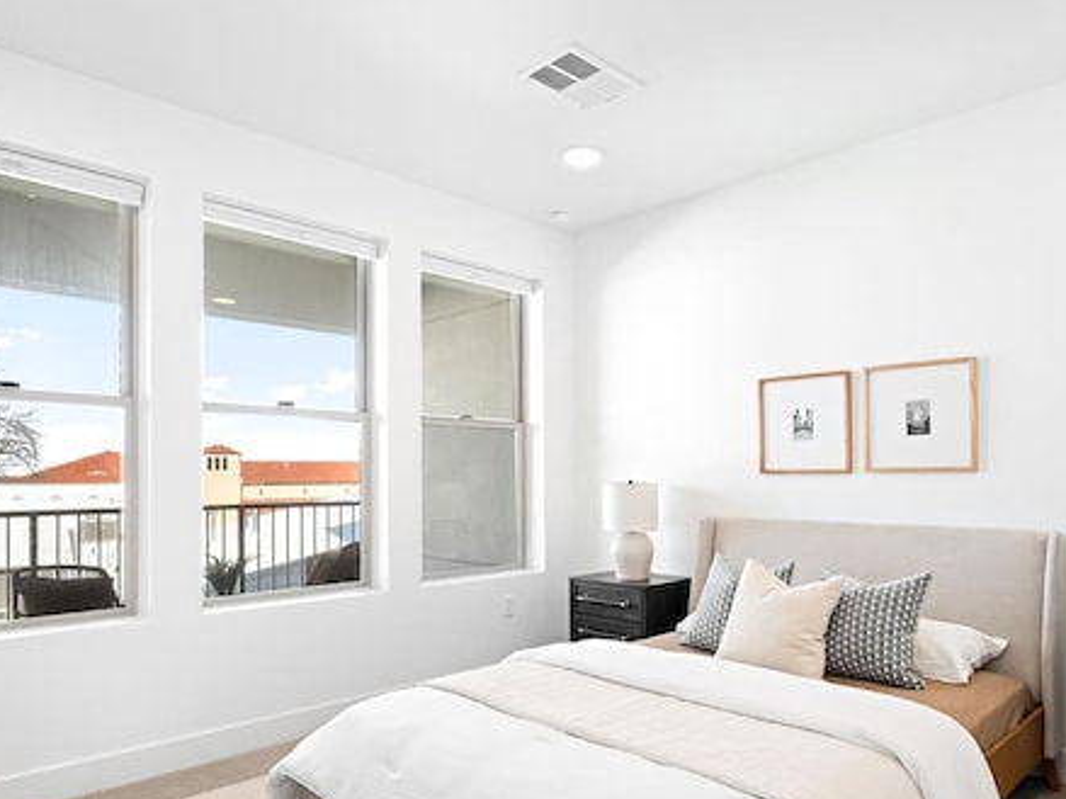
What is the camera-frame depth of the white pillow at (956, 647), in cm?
299.6
